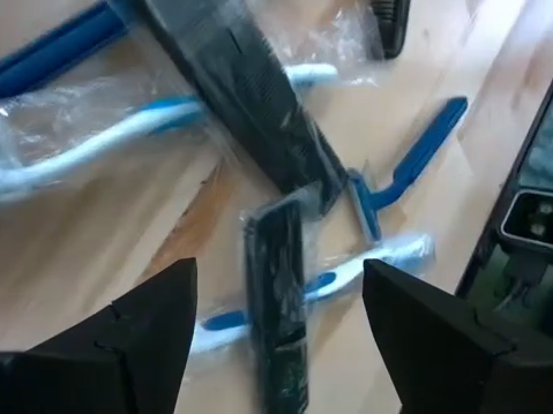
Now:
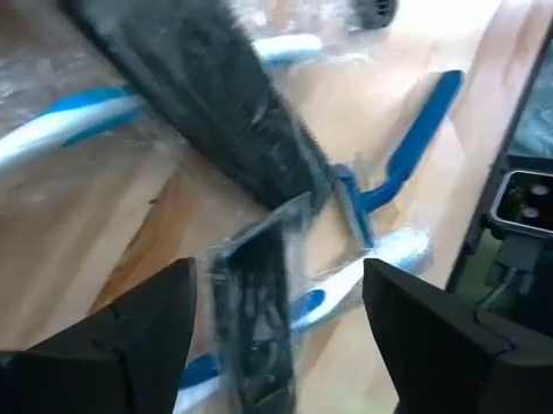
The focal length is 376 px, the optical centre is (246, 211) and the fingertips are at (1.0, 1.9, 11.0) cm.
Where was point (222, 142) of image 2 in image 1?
[258, 140]
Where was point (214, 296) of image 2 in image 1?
[245, 250]
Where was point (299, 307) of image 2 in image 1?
[313, 282]
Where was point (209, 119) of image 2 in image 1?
[250, 121]
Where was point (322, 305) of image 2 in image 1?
[334, 283]
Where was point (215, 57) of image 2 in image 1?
[255, 77]
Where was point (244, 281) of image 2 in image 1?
[268, 244]
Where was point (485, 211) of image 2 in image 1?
[494, 226]
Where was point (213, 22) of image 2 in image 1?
[255, 51]
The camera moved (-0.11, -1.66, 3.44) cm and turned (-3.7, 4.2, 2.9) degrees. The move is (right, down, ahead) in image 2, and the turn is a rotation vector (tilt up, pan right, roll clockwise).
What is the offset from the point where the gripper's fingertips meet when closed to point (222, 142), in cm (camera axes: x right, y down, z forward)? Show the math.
Same point in image 1: (258, 140)
Lens distortion: small
Without the rotation = (258, 140) rotated by (3.7, -4.2, -2.9) degrees = (226, 115)
Shift in y = 115 - 142 = -27 px
Pixels from centre = 115 - 211 = -96 px
Depth = (focal length · move down - pixels from centre · move ahead) / shift = (376 · (-1.66) - (-96) · 3.44) / (-27) = (-624.16 - (-330.24)) / (-27) = -293.92 / (-27) = 10.9 cm
Right of the camera = (x - centre x) · depth / focal length = (222 - 246) · 10.9 / 376 = -0.7 cm
Down from the camera = (y - centre y) · depth / focal length = (142 - 211) · 10.9 / 376 = -2.0 cm
From the fingertips = (right, down, depth) - fingertips = (-0.7, -2.0, 10.9) - (1.0, 1.9, 11.0) = (-1.7, -3.9, -0.1) cm
If I closed now, would that point be between the fingertips? no
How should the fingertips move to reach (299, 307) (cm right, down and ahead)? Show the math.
Same point in image 1: (313, 282)
Lens distortion: small
Without the rotation = (313, 282) rotated by (3.7, -4.2, -2.9) degrees = (287, 254)
Shift in y = 254 - 307 = -53 px
Pixels from centre = 254 - 211 = 43 px
Depth = (focal length · move down - pixels from centre · move ahead) / shift = (376 · (-1.66) - 43 · 3.44) / (-53) = (-624.16 - 147.92) / (-53) = -772.08 / (-53) = 14.6 cm
Right of the camera = (x - centre x) · depth / focal length = (299 - 246) · 14.6 / 376 = 2.1 cm
Down from the camera = (y - centre y) · depth / focal length = (307 - 211) · 14.6 / 376 = 3.7 cm
From the fingertips = (right, down, depth) - fingertips = (2.1, 3.7, 14.6) - (1.0, 1.9, 11.0) = (1.1, 1.8, 3.6) cm
If I closed now, would that point be between the fingertips? no
